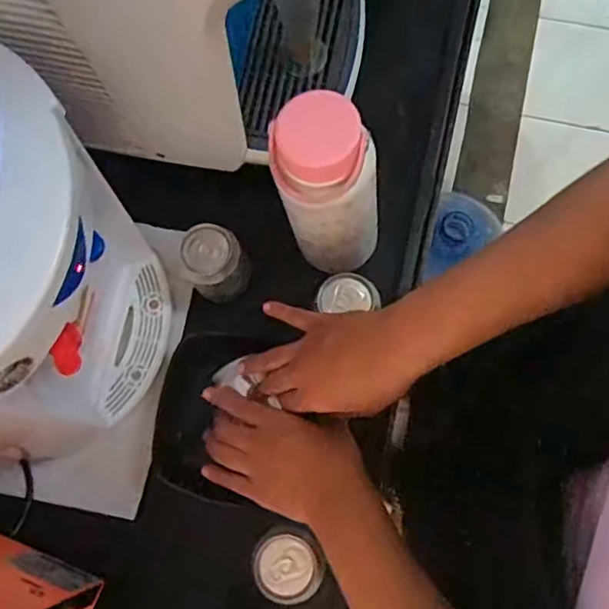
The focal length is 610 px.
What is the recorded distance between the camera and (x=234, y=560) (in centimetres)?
68.5

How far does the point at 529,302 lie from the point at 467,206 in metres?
0.71

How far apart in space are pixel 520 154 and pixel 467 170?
10.21 inches

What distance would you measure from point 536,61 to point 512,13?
0.15 meters

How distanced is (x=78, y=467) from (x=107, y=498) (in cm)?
4.9

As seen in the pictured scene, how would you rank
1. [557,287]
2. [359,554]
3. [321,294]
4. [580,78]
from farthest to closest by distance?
[580,78] → [321,294] → [359,554] → [557,287]

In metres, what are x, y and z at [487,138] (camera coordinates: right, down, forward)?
(0.445, -0.406, 1.495)

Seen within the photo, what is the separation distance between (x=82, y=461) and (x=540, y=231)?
51.5 centimetres

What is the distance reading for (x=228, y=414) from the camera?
1.850 feet

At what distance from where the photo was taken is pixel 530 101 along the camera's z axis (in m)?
1.72

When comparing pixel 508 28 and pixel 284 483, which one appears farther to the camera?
pixel 508 28

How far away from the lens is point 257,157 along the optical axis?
654 mm

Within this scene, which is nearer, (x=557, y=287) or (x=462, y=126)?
(x=557, y=287)

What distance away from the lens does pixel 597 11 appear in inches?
62.09

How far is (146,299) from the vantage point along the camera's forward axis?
67.3 cm

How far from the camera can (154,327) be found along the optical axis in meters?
0.67

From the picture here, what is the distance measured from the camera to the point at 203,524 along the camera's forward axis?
2.309 feet

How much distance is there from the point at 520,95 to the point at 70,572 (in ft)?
4.63

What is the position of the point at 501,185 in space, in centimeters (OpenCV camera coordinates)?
(47.8, -28.8, 148.8)

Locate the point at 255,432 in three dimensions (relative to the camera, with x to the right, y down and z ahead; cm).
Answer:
(-4.3, 11.2, 53.7)

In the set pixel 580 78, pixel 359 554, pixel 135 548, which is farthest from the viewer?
pixel 580 78

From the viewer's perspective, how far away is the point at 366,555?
17.56 inches

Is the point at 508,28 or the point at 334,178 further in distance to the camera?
the point at 508,28
